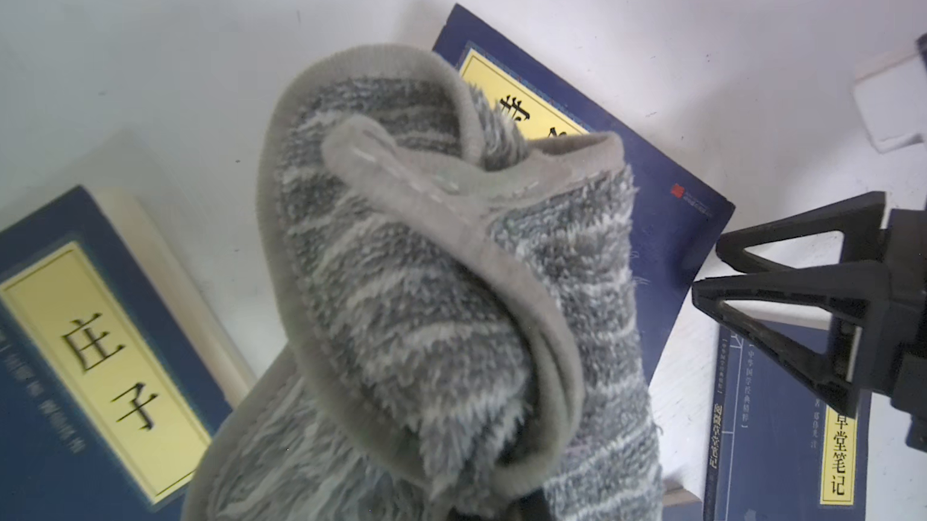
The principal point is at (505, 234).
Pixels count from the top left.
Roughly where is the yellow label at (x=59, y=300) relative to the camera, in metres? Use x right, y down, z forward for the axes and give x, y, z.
[-0.156, 0.021, 0.141]

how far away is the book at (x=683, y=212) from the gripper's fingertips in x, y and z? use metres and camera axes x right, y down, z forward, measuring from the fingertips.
[0.104, -0.063, 0.141]

